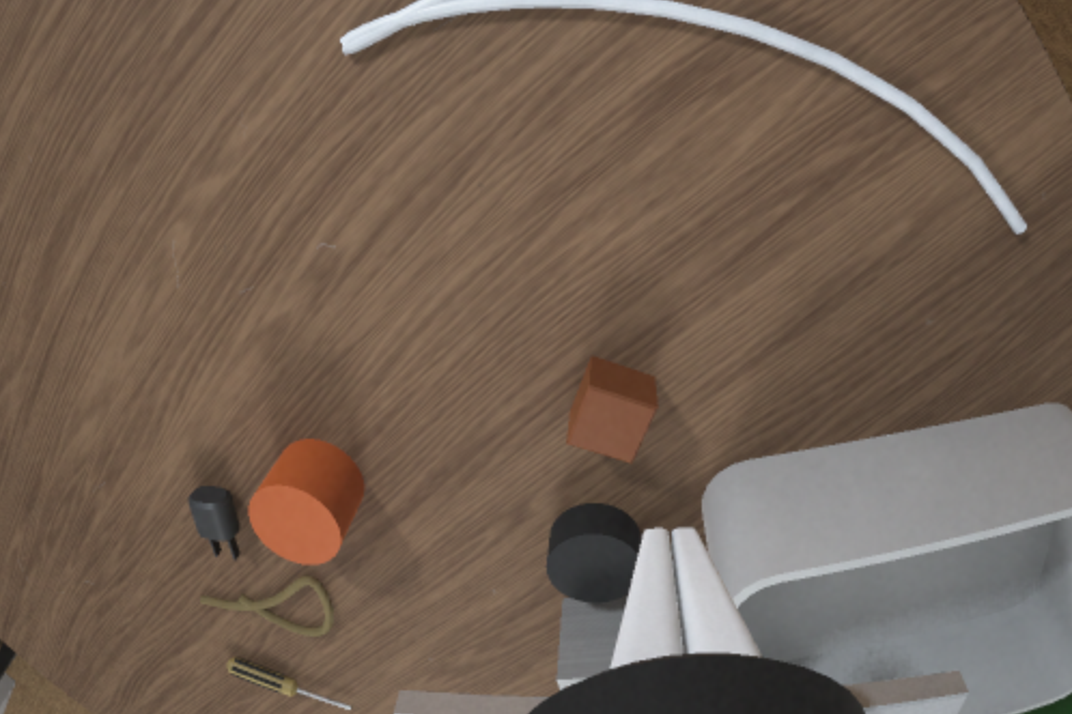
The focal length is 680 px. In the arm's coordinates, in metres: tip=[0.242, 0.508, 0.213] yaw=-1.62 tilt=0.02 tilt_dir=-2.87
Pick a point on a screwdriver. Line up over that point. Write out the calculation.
Screwdriver: at (272, 680)
Going straight down, the gripper lands at: (645, 299)
Offset right in the picture ~ -0.246 m
Offset up in the picture ~ -0.253 m
Picture right, in the arm's axes = (cos(yaw), sin(yaw)) = (cos(-1.62), sin(-1.62)) = (-0.049, -0.999)
Picture up, in the arm's axes = (-sin(yaw), cos(yaw)) = (0.999, -0.049)
Move = offset right * picture right + offset up * picture up = -0.246 * (-0.049, -0.999) + (-0.253) * (0.999, -0.049) = (-0.241, 0.258) m
New position = tip + move = (0.242, 0.508) + (-0.241, 0.258) = (0.001, 0.766) m
Length of the move = sqrt((-0.241)**2 + 0.258**2) = 0.353 m
Lined up before moving (within 0.02 m)? 0.353 >= 0.02, so no
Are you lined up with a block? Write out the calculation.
Block: at (612, 409)
Going straight down, the gripper lands at: (645, 299)
Offset right in the picture ~ -0.013 m
Offset up in the picture ~ -0.035 m
Picture right, in the arm's axes = (cos(yaw), sin(yaw)) = (cos(-1.62), sin(-1.62)) = (-0.049, -0.999)
Picture up, in the arm's axes = (-sin(yaw), cos(yaw)) = (0.999, -0.049)
Move = offset right * picture right + offset up * picture up = -0.013 * (-0.049, -0.999) + (-0.035) * (0.999, -0.049) = (-0.034, 0.015) m
New position = tip + move = (0.242, 0.508) + (-0.034, 0.015) = (0.208, 0.523) m
Length of the move = sqrt((-0.034)**2 + 0.015**2) = 0.037 m
Lined up (within 0.02 m)? 0.037 >= 0.02, so no
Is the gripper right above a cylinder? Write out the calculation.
Cylinder: at (306, 502)
Going straight down, the gripper lands at: (645, 299)
Offset right in the picture ~ -0.149 m
Offset up in the picture ~ -0.075 m
Picture right, in the arm's axes = (cos(yaw), sin(yaw)) = (cos(-1.62), sin(-1.62)) = (-0.049, -0.999)
Picture up, in the arm's axes = (-sin(yaw), cos(yaw)) = (0.999, -0.049)
Move = offset right * picture right + offset up * picture up = -0.149 * (-0.049, -0.999) + (-0.075) * (0.999, -0.049) = (-0.068, 0.153) m
New position = tip + move = (0.242, 0.508) + (-0.068, 0.153) = (0.174, 0.661) m
Length of the move = sqrt((-0.068)**2 + 0.153**2) = 0.167 m
Lined up (within 0.02 m)? 0.167 >= 0.02, so no
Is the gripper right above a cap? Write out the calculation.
Cap: at (593, 553)
Going straight down, the gripper lands at: (645, 299)
Offset right in the picture ~ -0.024 m
Offset up in the picture ~ -0.115 m
Picture right, in the arm's axes = (cos(yaw), sin(yaw)) = (cos(-1.62), sin(-1.62)) = (-0.049, -0.999)
Picture up, in the arm's axes = (-sin(yaw), cos(yaw)) = (0.999, -0.049)
Move = offset right * picture right + offset up * picture up = -0.024 * (-0.049, -0.999) + (-0.115) * (0.999, -0.049) = (-0.114, 0.030) m
New position = tip + move = (0.242, 0.508) + (-0.114, 0.030) = (0.128, 0.538) m
Length of the move = sqrt((-0.114)**2 + 0.030**2) = 0.118 m
Lined up (within 0.02 m)? 0.118 >= 0.02, so no
